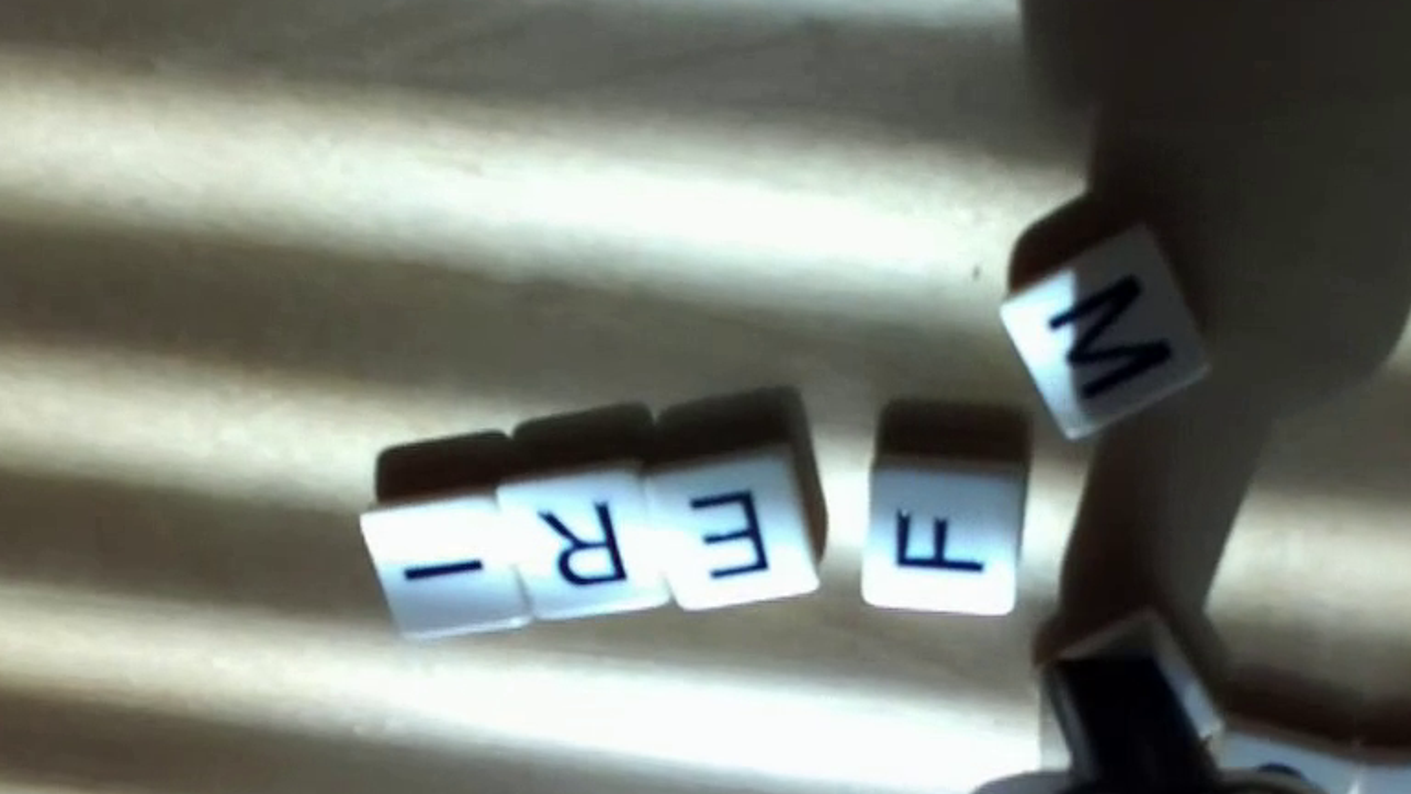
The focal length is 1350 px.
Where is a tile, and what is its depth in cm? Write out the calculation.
Position in the image: (1101, 324)
Opposite edges: (1029, 372), (1180, 296)
Size in the image = sqrt((1180 - 1029)^2 + (372 - 296)^2) = 169 px
Physical size ≈ 1.8 cm
Distance = focal length * physical size / size in the image = 1350 * 1.8 / 169 = 14.4 cm
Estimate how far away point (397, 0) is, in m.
0.148
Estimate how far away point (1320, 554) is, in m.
0.164
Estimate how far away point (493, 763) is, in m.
0.188
